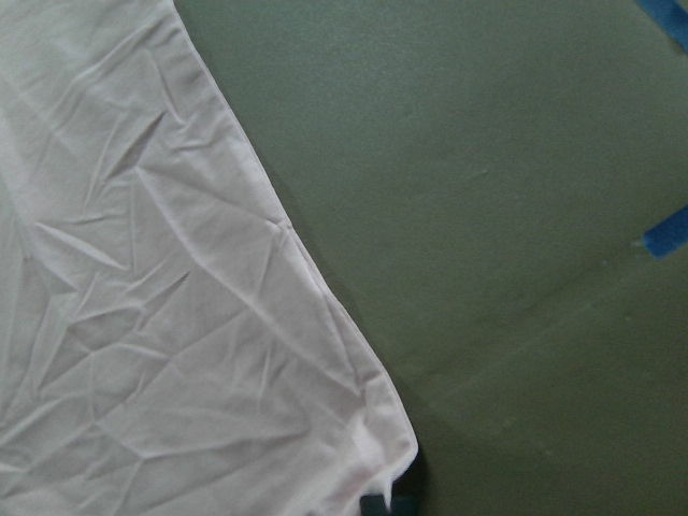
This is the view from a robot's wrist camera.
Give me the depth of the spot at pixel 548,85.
roughly 7.4 inches
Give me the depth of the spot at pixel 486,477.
roughly 6.8 inches
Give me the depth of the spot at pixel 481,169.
roughly 7.5 inches
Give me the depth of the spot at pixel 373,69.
roughly 8.1 inches
